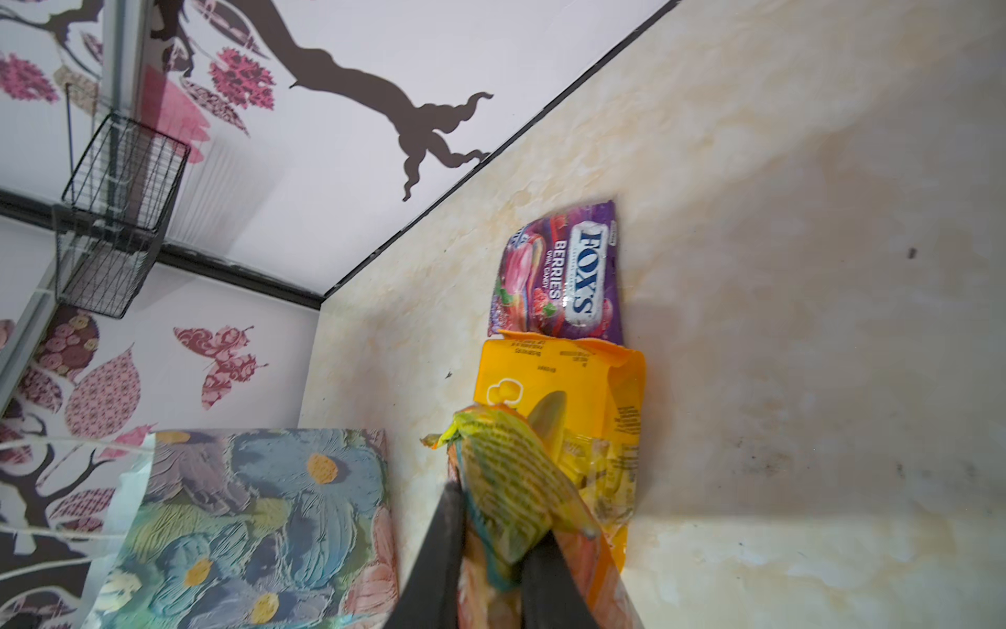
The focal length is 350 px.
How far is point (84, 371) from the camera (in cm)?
63.6
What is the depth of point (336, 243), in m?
0.780
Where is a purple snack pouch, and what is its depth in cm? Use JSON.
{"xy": [557, 282], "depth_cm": 33.4}
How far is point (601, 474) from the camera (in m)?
0.232
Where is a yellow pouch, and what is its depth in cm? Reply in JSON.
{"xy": [574, 385], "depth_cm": 26.1}
